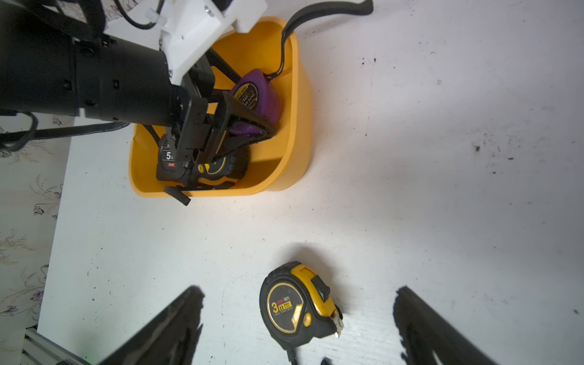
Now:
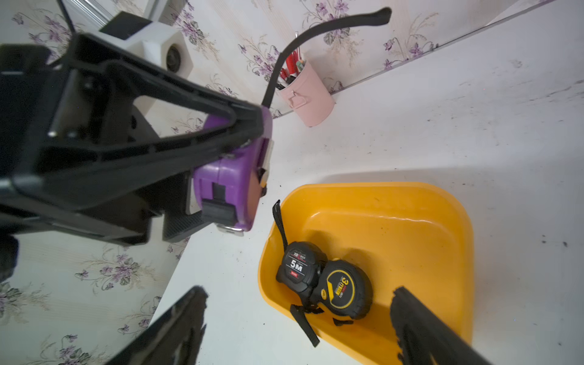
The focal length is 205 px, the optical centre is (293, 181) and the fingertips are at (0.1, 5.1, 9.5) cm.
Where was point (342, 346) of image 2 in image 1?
[214, 192]
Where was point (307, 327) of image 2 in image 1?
[180, 195]
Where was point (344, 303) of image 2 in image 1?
[218, 167]
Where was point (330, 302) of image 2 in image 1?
[207, 172]
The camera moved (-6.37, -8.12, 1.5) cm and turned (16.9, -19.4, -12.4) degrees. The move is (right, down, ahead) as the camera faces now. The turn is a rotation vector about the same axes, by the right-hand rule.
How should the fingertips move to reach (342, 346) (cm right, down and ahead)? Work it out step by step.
Match in image 1: (214, 192)
Lens distortion: small, but non-square pixels can throw off triangulation
Estimated depth ≈ 18.8 cm
Right of the camera ≈ 4.5 cm
Down from the camera ≈ 14.2 cm
From the fingertips = (right, down, depth) − fingertips = (4.5, 14.2, 18.8) − (0.1, 5.1, 9.5) = (4.4, 9.1, 9.3) cm
Would the fingertips close on that exact spot? no
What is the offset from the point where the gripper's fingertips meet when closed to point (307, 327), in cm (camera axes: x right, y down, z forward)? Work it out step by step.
Match in image 1: (180, 195)
Lens distortion: small, but non-square pixels can throw off triangulation
Estimated depth ≈ 20.9 cm
Right of the camera ≈ 1.4 cm
Down from the camera ≈ 13.9 cm
From the fingertips = (right, down, depth) − fingertips = (1.4, 13.9, 20.9) − (0.1, 5.1, 9.5) = (1.3, 8.8, 11.4) cm
Would the fingertips close on that exact spot? no
